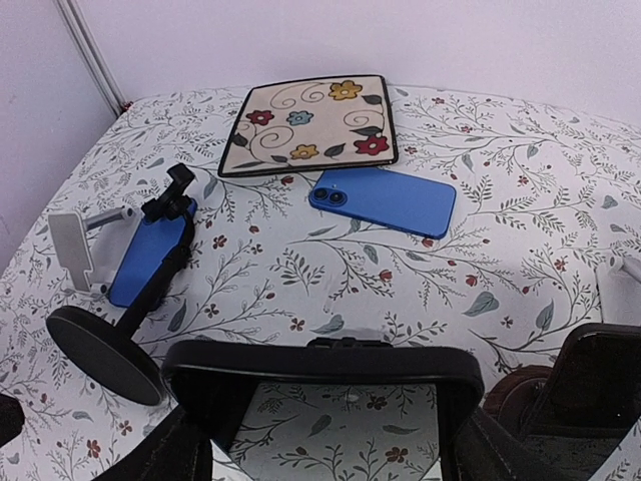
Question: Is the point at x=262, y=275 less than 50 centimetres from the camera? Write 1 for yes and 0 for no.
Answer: 1

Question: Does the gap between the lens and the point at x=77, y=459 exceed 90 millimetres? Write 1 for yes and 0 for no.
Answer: 1

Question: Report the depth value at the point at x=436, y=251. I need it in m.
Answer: 0.304 metres.

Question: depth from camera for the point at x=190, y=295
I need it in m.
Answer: 0.314 metres.

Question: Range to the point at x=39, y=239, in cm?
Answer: 40.9 centimetres.

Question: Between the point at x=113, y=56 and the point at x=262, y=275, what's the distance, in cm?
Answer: 60.1 centimetres.

